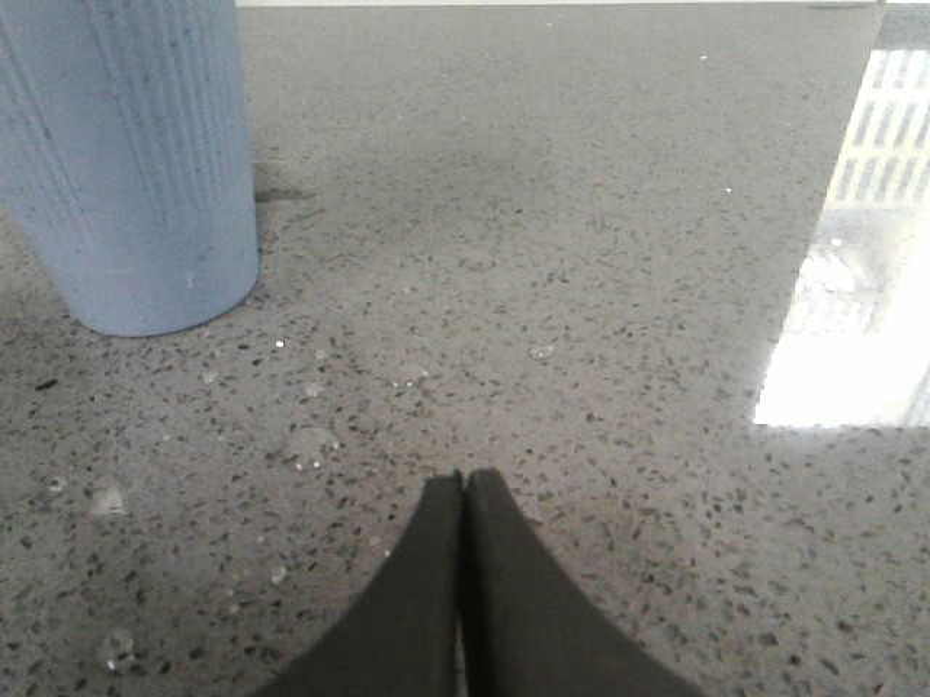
**Question:** In the approach direction, what's the distance between the fingertips and the light blue ribbed cup @ column 124, row 161?
**Answer:** Close to 2.9 inches.

**Question:** If the jaws kept going straight ahead, would they pass within 2 inches of the light blue ribbed cup @ column 124, row 161? Return a boolean.
**Answer:** false

